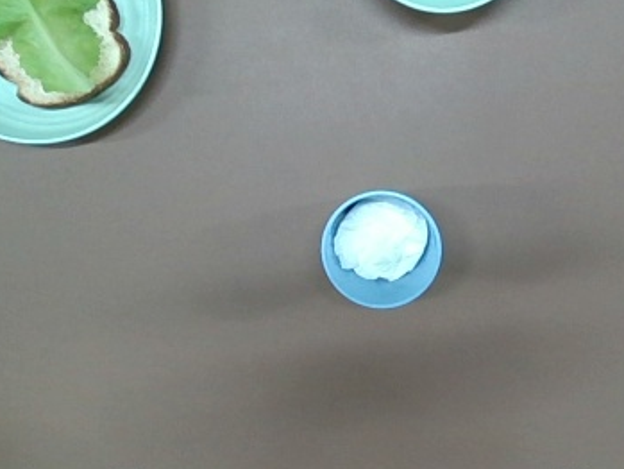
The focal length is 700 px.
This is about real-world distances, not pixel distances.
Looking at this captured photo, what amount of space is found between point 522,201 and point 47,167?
377 mm

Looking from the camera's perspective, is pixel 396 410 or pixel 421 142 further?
pixel 396 410

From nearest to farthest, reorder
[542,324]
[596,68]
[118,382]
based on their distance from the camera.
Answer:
[596,68], [542,324], [118,382]

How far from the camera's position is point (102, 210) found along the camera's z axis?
57.5 cm

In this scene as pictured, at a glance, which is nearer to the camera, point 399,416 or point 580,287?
point 580,287

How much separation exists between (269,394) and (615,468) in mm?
298

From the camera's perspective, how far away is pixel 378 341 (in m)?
0.566

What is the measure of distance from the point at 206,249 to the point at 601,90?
1.102 ft

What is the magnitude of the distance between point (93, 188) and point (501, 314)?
34.1 cm

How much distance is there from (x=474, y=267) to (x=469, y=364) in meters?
0.081

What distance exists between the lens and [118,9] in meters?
0.544

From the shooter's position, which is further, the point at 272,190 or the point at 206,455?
the point at 206,455

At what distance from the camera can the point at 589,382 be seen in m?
0.549

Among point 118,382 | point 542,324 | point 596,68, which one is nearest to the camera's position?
point 596,68

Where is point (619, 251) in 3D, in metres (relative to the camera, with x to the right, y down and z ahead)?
(0.246, 0.014, 0.530)

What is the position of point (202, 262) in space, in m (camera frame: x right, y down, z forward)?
(-0.086, 0.022, 0.572)

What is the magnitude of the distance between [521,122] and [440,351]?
0.195m

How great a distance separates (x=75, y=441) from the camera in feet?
2.003

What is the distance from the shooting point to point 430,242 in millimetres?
517

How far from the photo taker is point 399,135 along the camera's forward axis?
537 mm

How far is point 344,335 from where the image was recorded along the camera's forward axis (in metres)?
0.568

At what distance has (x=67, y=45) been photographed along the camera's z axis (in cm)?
52.0

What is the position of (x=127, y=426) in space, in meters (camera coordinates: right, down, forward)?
(-0.152, 0.161, 0.603)
